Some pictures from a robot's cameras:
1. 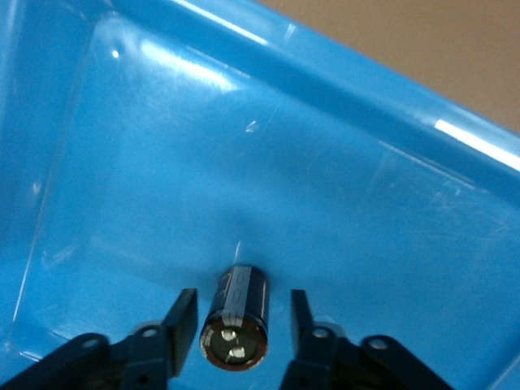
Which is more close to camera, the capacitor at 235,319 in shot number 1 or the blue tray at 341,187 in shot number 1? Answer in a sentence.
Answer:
That's the capacitor.
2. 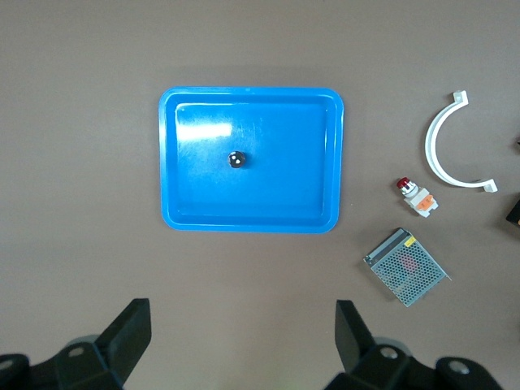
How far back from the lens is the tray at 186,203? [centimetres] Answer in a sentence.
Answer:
I'd say 62.2 cm.
